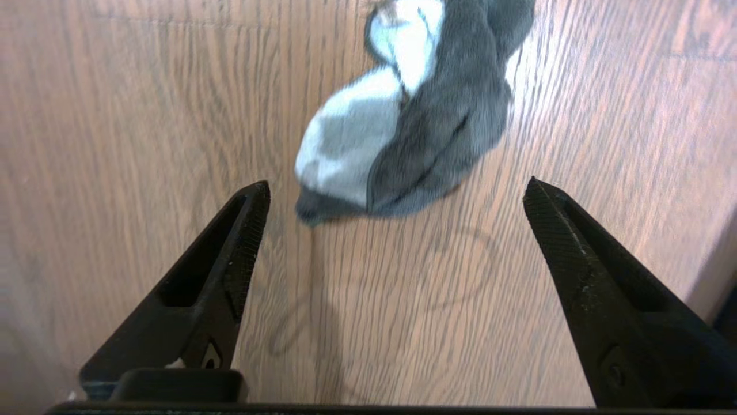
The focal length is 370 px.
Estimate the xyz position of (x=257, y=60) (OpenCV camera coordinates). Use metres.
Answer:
(-0.077, -0.101, 0.264)

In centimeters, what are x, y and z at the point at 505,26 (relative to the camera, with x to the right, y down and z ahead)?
(8.7, -10.9, 22.9)

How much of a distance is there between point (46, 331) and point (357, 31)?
0.427 m

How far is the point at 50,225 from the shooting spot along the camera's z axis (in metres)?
0.325

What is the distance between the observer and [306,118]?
0.279 meters

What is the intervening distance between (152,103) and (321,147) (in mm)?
136

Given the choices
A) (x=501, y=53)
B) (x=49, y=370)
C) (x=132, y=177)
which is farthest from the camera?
(x=49, y=370)

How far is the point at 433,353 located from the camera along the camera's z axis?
0.366m

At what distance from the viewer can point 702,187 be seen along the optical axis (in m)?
0.289

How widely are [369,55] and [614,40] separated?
168 millimetres

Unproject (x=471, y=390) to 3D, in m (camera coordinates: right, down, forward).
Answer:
(0.111, 0.199, 0.385)

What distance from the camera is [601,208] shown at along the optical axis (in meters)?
0.299

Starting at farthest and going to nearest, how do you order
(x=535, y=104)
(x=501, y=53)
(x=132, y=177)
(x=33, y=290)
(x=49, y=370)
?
(x=49, y=370)
(x=33, y=290)
(x=132, y=177)
(x=535, y=104)
(x=501, y=53)

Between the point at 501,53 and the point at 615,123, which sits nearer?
the point at 501,53

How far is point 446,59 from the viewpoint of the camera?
0.216m

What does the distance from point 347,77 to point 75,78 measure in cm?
20.3

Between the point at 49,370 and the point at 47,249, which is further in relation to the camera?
the point at 49,370

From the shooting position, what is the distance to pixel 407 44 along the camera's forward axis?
0.237 m

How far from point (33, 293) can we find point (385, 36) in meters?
0.408

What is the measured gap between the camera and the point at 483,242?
1.033 feet

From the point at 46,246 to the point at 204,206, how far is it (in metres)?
0.162

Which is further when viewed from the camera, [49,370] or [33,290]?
[49,370]

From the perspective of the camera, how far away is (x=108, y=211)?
316mm
